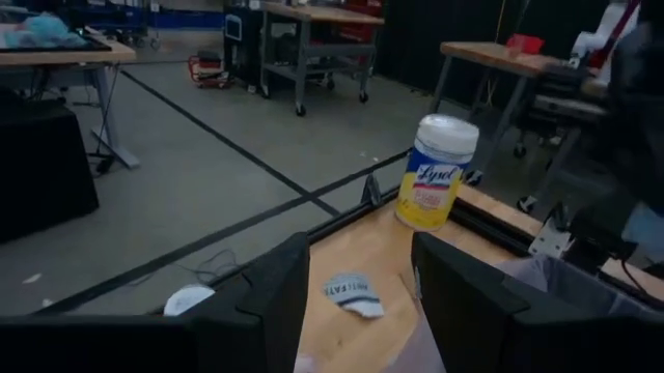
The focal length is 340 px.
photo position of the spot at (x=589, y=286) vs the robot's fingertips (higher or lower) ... lower
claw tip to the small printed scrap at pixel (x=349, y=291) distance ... 43.2 cm
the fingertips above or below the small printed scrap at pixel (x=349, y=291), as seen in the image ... above
